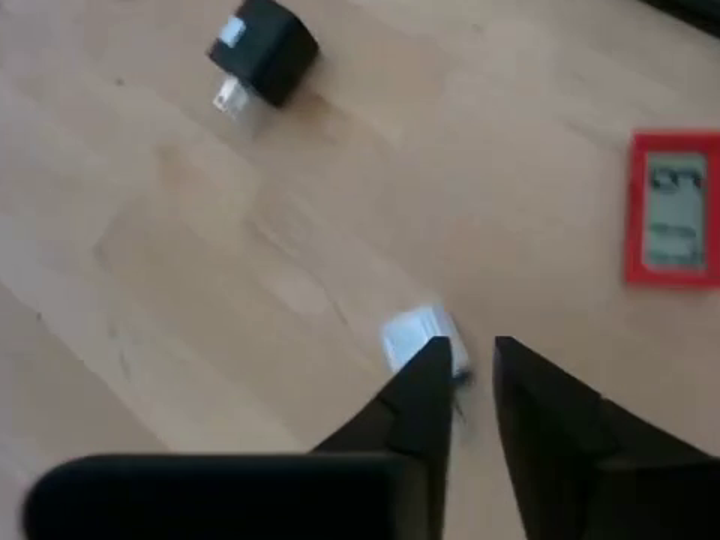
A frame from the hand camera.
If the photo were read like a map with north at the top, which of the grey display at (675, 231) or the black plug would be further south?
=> the grey display
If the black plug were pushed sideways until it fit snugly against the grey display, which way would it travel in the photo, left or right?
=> right
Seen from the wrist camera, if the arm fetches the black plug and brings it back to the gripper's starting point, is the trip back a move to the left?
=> no
